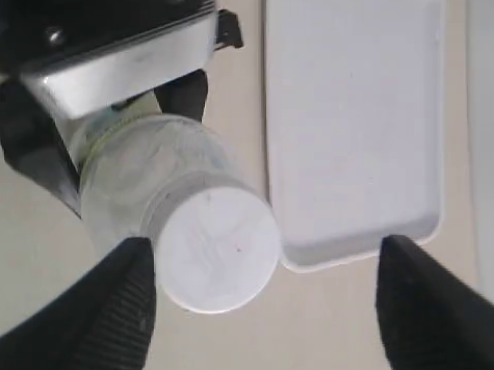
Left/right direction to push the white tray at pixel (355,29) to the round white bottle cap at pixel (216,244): left.
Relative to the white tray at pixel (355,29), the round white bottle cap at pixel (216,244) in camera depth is closer.
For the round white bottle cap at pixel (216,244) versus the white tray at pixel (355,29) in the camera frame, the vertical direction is down.
